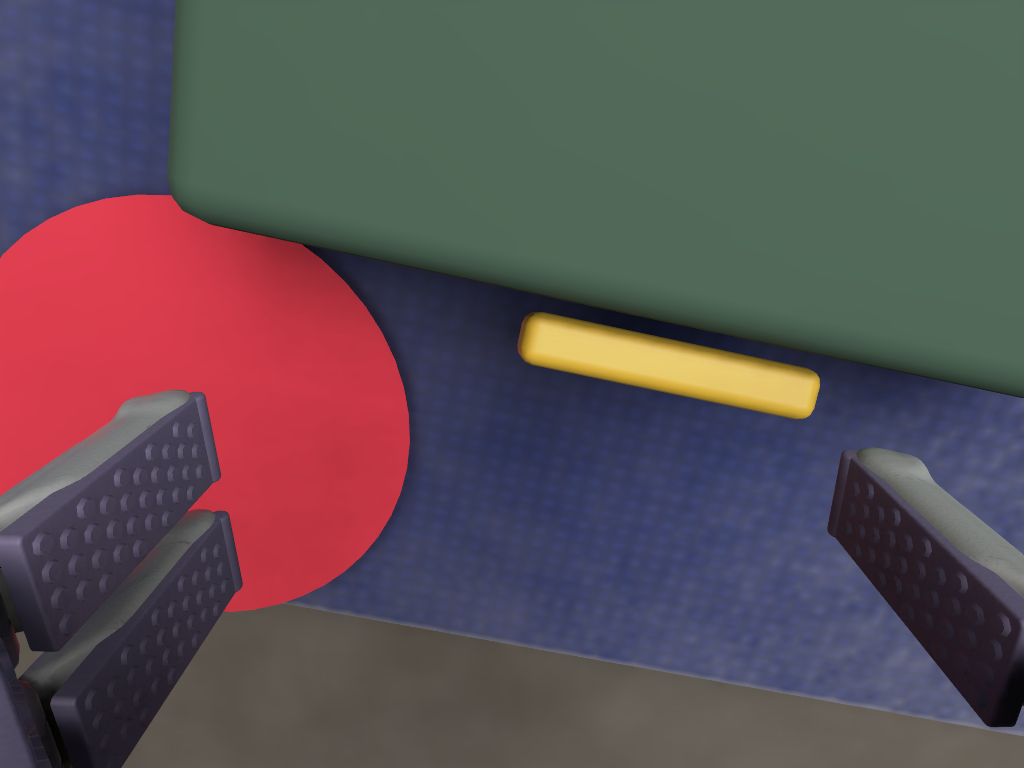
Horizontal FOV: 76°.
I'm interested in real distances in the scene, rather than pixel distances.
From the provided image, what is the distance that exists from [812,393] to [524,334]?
0.252 feet

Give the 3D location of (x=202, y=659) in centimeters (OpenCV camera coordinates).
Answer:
(-13.7, 12.2, 29.2)

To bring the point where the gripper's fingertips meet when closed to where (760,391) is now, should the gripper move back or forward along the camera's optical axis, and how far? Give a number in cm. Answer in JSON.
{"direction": "forward", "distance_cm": 4.0}

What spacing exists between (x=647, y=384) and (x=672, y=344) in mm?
12

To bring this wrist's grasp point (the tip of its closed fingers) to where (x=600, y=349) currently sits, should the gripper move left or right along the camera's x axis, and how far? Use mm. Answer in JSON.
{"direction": "right", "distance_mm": 20}

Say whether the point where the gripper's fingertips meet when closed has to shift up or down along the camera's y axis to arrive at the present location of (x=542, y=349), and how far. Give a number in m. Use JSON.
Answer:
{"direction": "up", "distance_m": 0.030}

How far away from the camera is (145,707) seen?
105mm

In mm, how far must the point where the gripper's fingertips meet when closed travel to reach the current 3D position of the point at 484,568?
143

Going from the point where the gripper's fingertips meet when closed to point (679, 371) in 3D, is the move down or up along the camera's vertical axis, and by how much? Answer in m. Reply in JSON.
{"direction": "up", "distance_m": 0.024}

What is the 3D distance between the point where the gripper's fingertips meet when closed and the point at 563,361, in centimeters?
4.7

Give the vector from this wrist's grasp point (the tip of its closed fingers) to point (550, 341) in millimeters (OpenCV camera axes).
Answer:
(7, -32, 36)

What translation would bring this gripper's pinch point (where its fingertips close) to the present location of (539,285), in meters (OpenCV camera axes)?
(0.004, -0.045, 0.026)

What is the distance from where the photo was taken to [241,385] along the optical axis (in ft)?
0.769

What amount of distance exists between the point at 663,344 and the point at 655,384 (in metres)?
0.011

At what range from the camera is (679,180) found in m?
0.147

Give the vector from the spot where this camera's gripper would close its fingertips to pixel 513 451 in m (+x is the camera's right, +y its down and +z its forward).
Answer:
(-0.002, 0.004, 0.116)

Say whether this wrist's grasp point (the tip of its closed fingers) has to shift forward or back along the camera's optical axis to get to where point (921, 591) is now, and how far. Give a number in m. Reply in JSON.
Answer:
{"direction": "back", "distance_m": 0.029}

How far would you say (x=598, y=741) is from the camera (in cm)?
30.6

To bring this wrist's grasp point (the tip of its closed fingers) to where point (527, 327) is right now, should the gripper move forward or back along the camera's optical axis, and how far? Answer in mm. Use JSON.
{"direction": "forward", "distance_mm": 38}

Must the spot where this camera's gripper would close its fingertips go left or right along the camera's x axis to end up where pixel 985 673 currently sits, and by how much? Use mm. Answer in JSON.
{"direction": "right", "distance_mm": 60}
